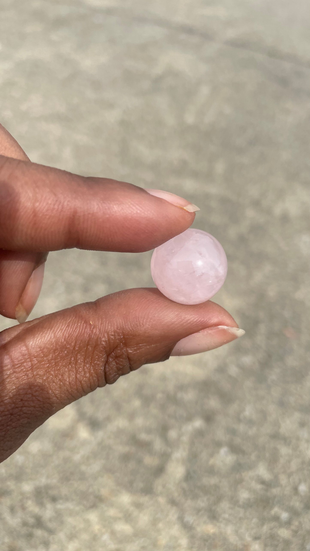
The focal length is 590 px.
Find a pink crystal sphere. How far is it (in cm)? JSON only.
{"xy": [189, 267], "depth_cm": 12.0}
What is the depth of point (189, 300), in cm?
12.5
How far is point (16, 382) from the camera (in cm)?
11.3
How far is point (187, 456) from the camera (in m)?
0.145
